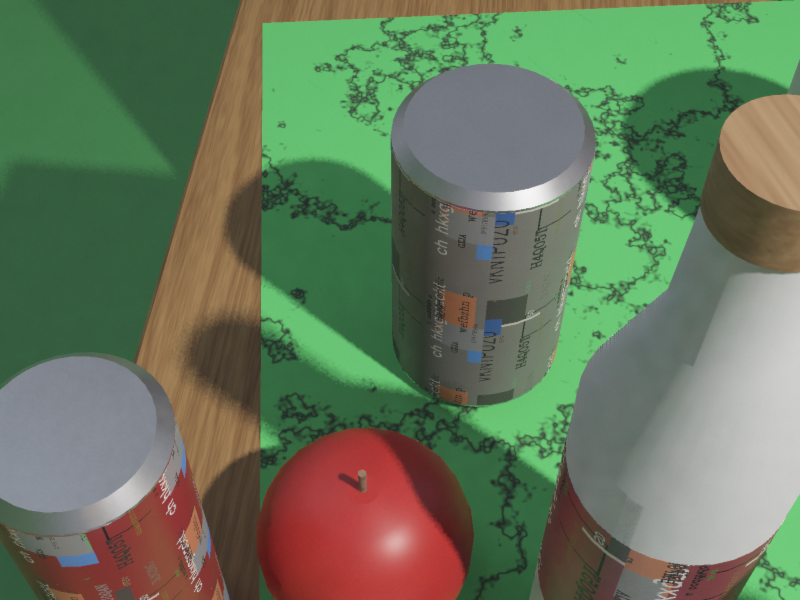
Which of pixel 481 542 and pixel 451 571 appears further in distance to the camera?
pixel 481 542

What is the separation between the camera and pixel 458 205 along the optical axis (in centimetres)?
35.5

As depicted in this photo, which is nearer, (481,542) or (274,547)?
(274,547)

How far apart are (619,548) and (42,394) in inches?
6.00

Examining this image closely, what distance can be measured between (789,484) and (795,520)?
6.47 inches

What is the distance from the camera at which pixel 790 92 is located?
44.5cm

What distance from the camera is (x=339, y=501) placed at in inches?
13.92

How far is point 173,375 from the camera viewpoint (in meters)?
0.459

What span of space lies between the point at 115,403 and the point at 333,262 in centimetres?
20.7

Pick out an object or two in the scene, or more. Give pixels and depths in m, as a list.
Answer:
- can (485,228): 0.361 m

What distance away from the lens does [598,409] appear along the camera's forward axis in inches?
10.93

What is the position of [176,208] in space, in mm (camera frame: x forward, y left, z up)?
(1314, 254, 104)

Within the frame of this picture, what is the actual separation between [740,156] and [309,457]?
7.75 inches

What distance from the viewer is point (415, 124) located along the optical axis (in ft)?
1.215

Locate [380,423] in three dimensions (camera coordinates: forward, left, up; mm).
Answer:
(445, 7, -47)

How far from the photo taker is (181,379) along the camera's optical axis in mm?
458

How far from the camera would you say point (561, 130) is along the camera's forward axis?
1.210 feet

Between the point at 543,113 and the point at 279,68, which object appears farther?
the point at 279,68
